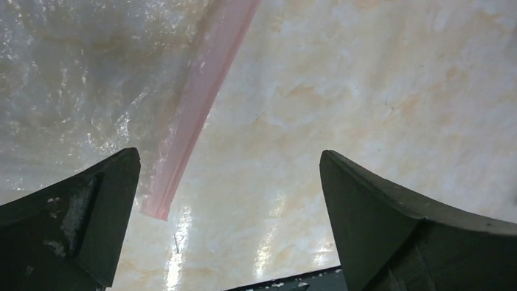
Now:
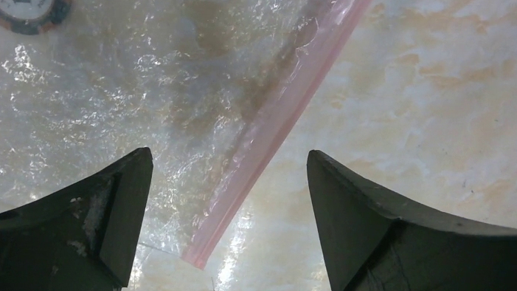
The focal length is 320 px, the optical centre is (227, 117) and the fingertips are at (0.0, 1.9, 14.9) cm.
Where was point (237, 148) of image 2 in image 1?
[186, 81]
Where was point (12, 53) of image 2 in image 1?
out of view
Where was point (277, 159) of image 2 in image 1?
[225, 90]
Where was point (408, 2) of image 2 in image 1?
out of view
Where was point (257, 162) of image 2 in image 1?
[206, 95]
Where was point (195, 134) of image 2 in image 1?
[139, 67]
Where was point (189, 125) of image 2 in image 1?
[129, 57]
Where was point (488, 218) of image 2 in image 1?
[406, 132]
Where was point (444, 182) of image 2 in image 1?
[371, 101]
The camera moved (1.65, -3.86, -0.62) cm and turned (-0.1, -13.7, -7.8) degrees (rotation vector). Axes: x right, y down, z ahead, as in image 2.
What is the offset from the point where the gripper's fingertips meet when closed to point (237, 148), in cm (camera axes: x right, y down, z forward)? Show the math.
In image 1: (186, 81)
Lens distortion: small
Corrected for the turn = (186, 81) rotated by (0.1, 13.7, 7.8) degrees = (268, 80)
Disparity in y = 80 - 148 = -68 px
Pixels from centre = 80 - 117 = -37 px
Depth = (focal length · move down - pixels from centre · move ahead) / disparity = (320 · (-3.86) - (-37) · (-0.62)) / (-68) = (-1235.2 - 22.94) / (-68) = -1258.14 / (-68) = 18.5 cm
Right of the camera = (x - centre x) · depth / focal length = (237 - 227) · 18.5 / 320 = 0.6 cm
Down from the camera = (y - centre y) · depth / focal length = (148 - 117) · 18.5 / 320 = 1.8 cm
From the fingertips = (right, down, depth) - fingertips = (0.6, 1.8, 18.5) - (0.0, 1.9, 14.9) = (0.6, -0.1, 3.6) cm
Is that point where the fingertips would close? no
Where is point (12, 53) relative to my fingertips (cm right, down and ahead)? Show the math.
In image 1: out of view, so can't triangulate
Estimated depth ≈ 14.7 cm
Right of the camera = (x - centre x) · depth / focal length = (12 - 227) · 14.7 / 320 = -9.9 cm
Down from the camera = (y - centre y) · depth / focal length = (53 - 117) · 14.7 / 320 = -2.9 cm
From the fingertips = (right, down, depth) - fingertips = (-9.9, -2.9, 14.7) - (0.0, 1.9, 14.9) = (-9.9, -4.8, -0.2) cm
Is that point where the fingertips would close? no
